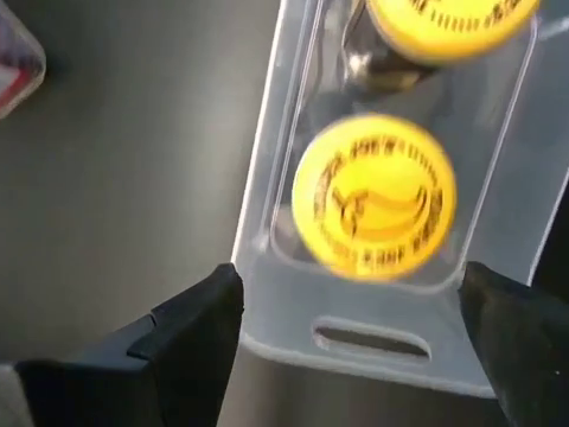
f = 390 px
The depth of point <384, 68> minus the depth of point <167, 363> comes out to 91 mm.
The depth at point <352, 293> is 211 mm.
distance from point <352, 293> to point <520, 119> is roughly 135 mm
As the crow flies, point <149, 112> to point <167, 363> is 187 mm.
Along the camera's viewing axis, point <149, 112> is 222 mm out.
The depth at point <552, 147> is 171 mm.
Point <520, 119> appears at a camera distance of 202 mm.
